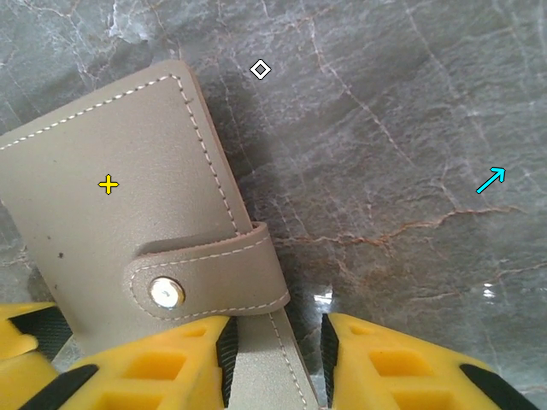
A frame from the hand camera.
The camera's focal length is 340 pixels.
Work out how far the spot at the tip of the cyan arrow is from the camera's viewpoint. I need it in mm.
about 74mm
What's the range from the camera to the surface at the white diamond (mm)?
about 84mm
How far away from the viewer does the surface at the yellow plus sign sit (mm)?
about 86mm
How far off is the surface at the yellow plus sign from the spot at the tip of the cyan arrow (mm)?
about 95mm
